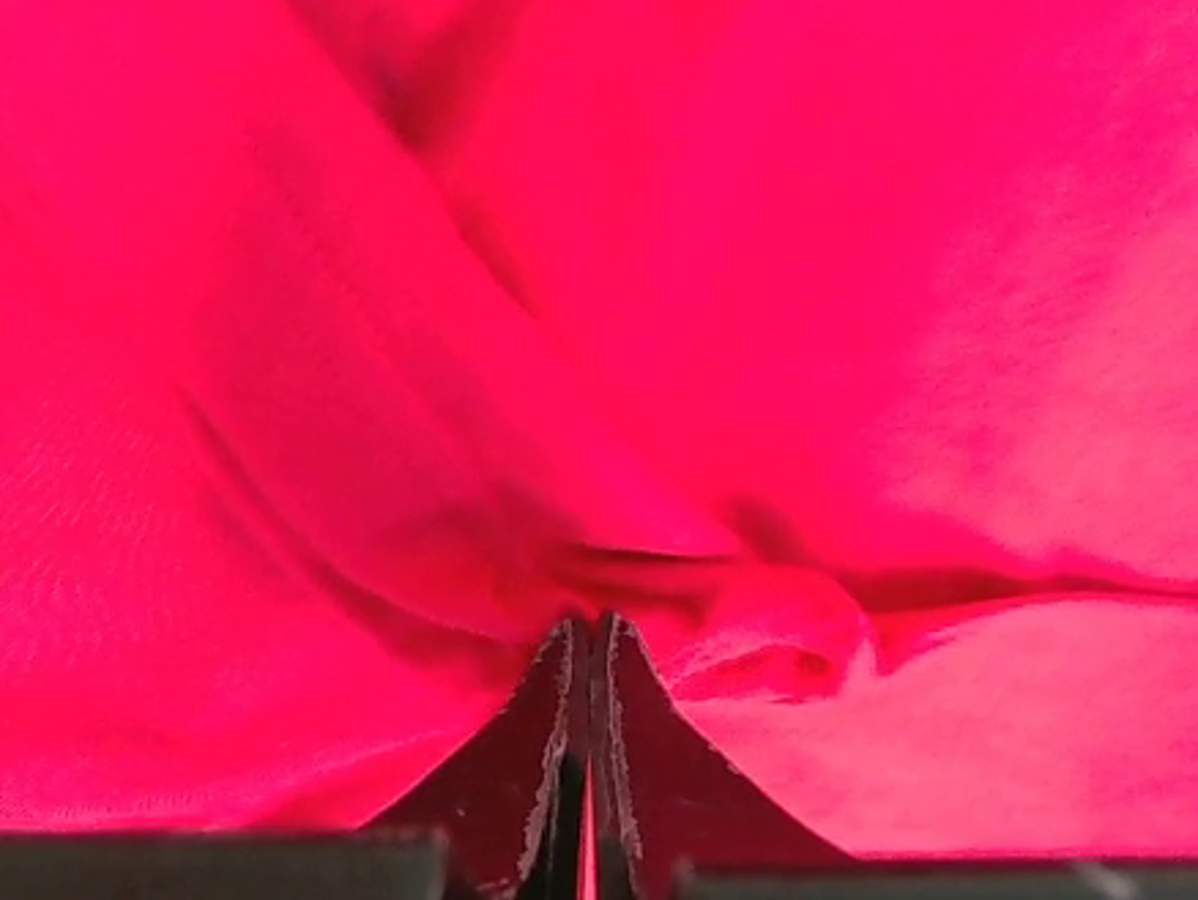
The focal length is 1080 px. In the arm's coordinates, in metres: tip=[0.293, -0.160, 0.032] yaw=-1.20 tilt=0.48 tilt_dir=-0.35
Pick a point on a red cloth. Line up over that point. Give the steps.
Red cloth: at (272, 280)
Going straight down, the gripper lands at: (551, 582)
Gap right in the image ≈ -0.034 m
Gap up in the image ≈ 0.050 m
Image right, in the arm's axes = (cos(yaw), sin(yaw)) = (cos(-1.20), sin(-1.20)) = (0.362, -0.932)
Image up, in the arm's axes = (-sin(yaw), cos(yaw)) = (0.932, 0.362)
Move = gap right × image right + gap up × image up = -0.034 × (0.362, -0.932) + 0.050 × (0.932, 0.362) = (0.034, 0.050) m
Target = tip + move = (0.293, -0.160) + (0.034, 0.050) = (0.327, -0.110) m
Length of the move = √(0.034² + 0.050²) = 0.060 m
Already lined up (within 0.02 m)? 0.060 ≥ 0.02, so no
